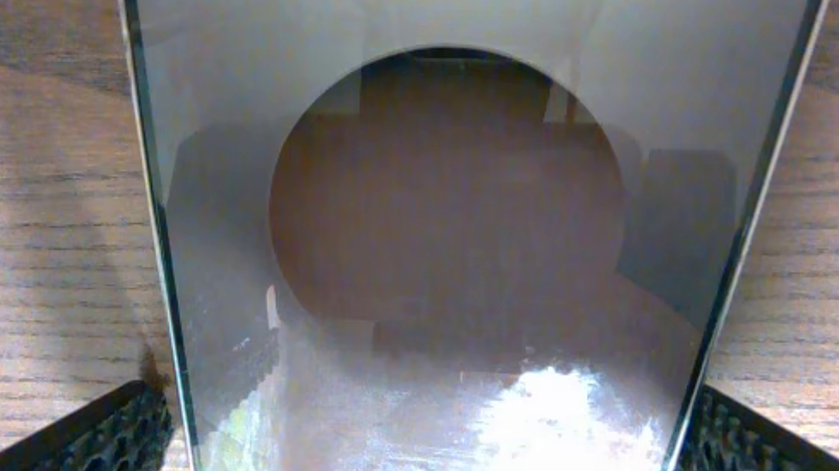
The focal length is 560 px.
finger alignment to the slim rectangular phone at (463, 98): 0.6 cm right, 5.5 cm up
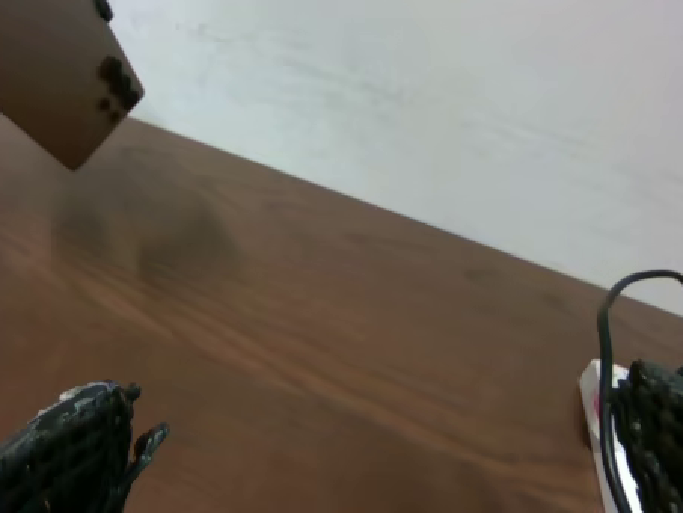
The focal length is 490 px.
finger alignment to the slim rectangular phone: 16.8 cm left, 6.9 cm up
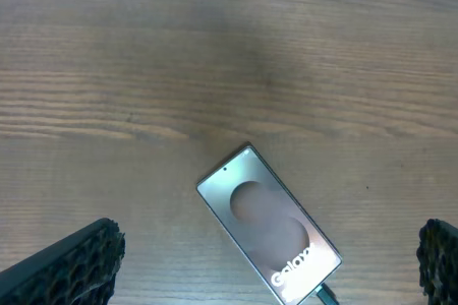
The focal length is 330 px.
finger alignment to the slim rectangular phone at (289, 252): 1.7 cm right, 20.4 cm down
